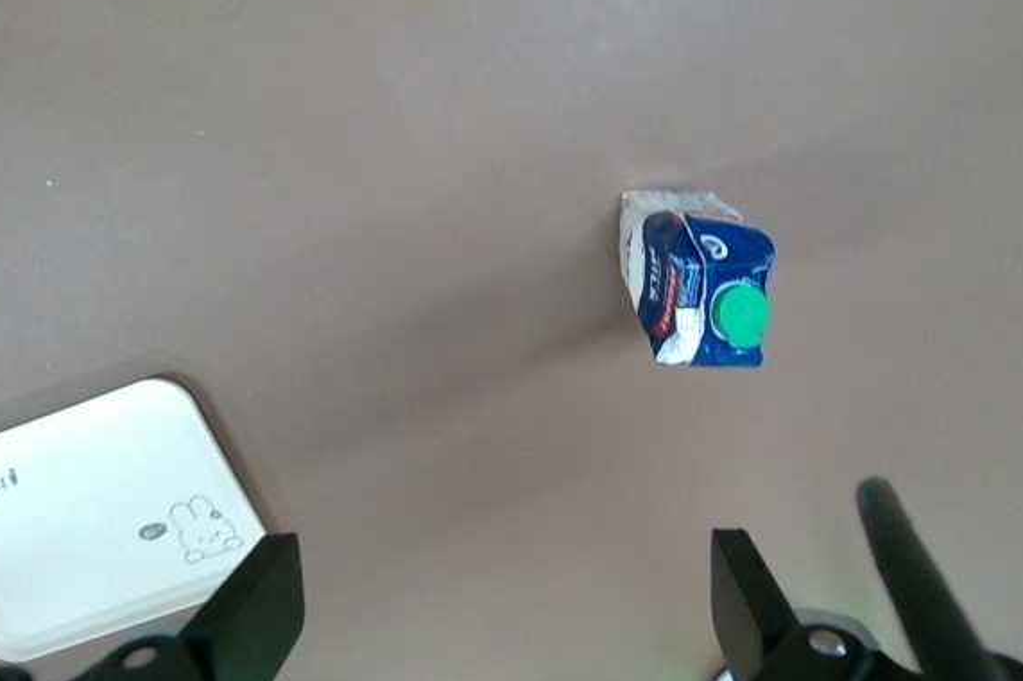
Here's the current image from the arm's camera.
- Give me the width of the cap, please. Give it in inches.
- 1.3 inches.
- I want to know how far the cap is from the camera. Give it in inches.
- 15.1 inches.
